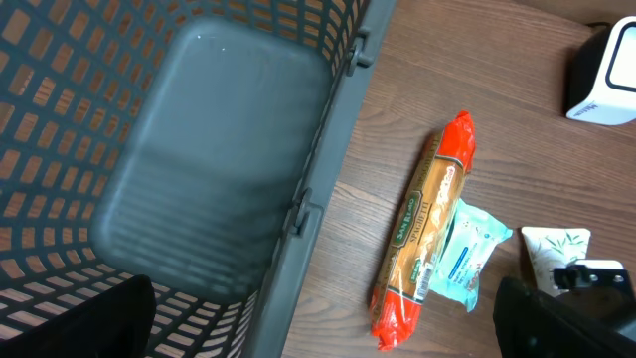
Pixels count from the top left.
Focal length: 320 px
Query: how far sideways is the green packet near (478,232) from the tool tip
Tell me briefly.
Result: For the green packet near (478,232): 20.9 cm right.
Query: how far sideways is the basket near (182,102) from the tool tip
Tell me briefly.
Result: For the basket near (182,102): 18.9 cm left.
Query: How far is the basket near (182,102) beyond where the jaws currently end, along the gripper axis? Tell me briefly.
Result: Around 37.2 cm to go.
Query: Project the fingertip-to-green packet near (478,232) vector onto the approach axis: how long is it? Tell me briefly.
Result: Approximately 28.0 cm.
